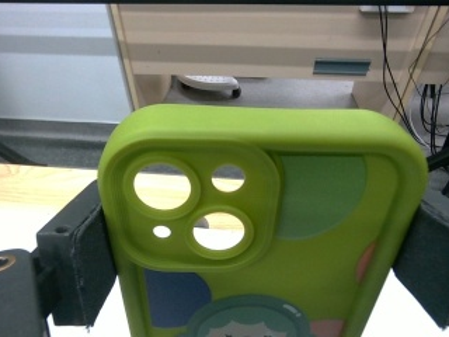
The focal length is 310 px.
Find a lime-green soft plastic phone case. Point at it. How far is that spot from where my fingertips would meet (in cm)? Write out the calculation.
Where the fingertips would meet: at (246, 186), depth ≈ 11.2 cm
Lime-green soft plastic phone case: at (329, 166), depth ≈ 5.9 cm
Forward = object depth − fingertip depth = 5.9 − 11.2 = -5.3 cm
Right of the fingertips ≈ 1.2 cm
Down from the fingertips ≈ -0.7 cm
Distance = √(forward² + right² + down²) = √((-5.3)² + 1.2² + (-0.7)²) = 5.5 cm
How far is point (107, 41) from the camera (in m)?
1.251
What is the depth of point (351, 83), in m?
1.988
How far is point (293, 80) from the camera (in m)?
2.036
